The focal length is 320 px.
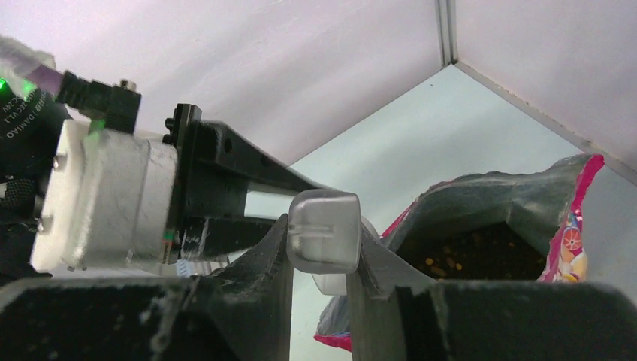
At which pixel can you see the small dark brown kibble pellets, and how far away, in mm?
[469,256], 474 mm

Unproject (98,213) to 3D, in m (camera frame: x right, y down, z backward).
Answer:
(-0.089, 0.013, -0.127)

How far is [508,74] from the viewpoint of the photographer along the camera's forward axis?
2.248ft

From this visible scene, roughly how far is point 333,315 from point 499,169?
0.493 metres

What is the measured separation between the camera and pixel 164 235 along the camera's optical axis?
0.150 meters

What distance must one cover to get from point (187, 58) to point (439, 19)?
1.862ft

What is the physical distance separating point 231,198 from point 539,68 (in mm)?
653

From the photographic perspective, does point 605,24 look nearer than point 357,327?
No

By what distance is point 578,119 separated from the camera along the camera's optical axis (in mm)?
583

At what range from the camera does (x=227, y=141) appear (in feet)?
0.556

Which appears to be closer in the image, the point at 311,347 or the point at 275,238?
the point at 275,238

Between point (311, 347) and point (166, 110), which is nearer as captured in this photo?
point (311, 347)

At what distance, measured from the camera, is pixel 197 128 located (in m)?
0.163

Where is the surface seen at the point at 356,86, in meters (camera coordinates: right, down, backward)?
(0.086, -0.233, -0.794)

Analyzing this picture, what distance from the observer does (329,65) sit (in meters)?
0.726

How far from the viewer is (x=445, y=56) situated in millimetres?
825

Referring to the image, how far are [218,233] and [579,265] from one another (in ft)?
1.074

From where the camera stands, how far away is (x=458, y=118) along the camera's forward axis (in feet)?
2.343
